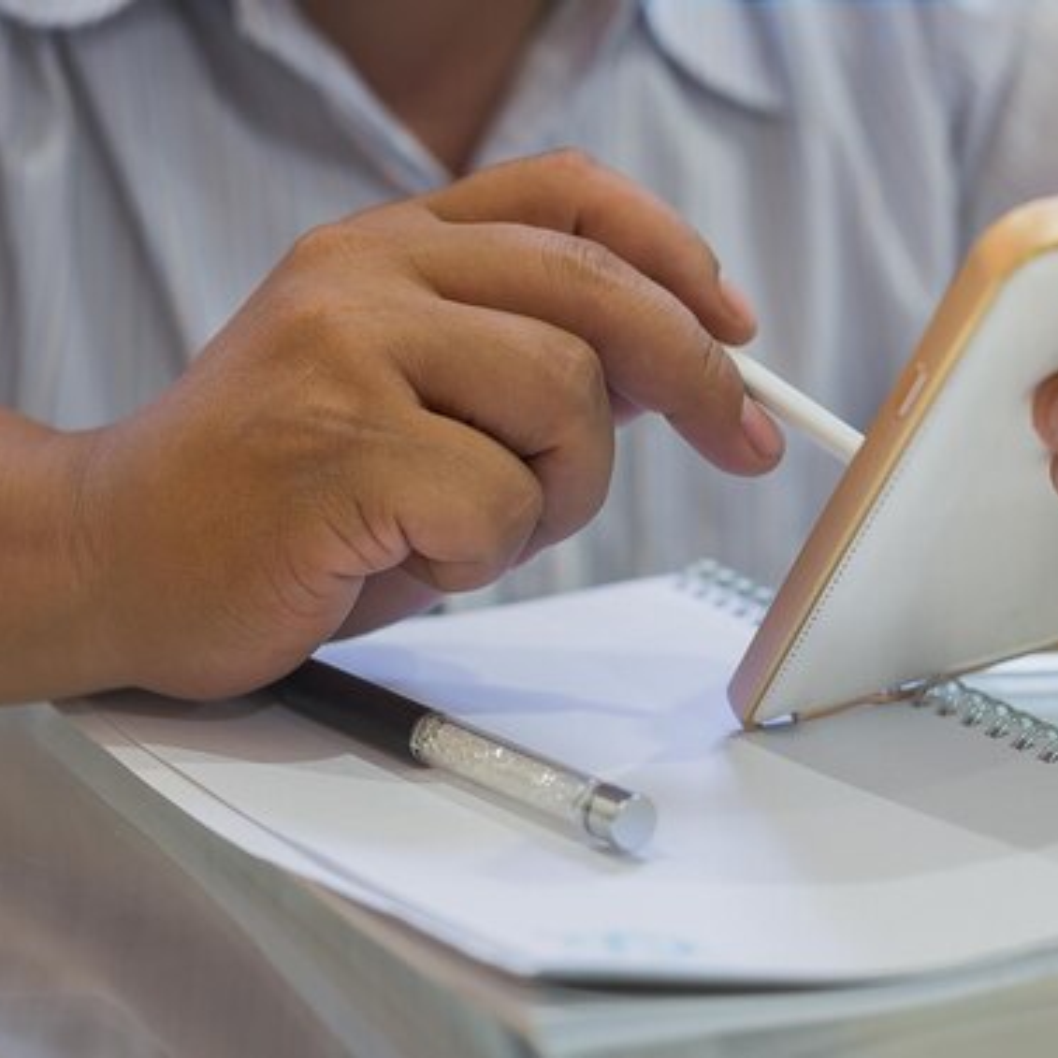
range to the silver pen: 56.6 centimeters.
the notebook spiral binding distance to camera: 59.6 centimeters.
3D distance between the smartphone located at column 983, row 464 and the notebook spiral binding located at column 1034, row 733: 6.2 centimeters.
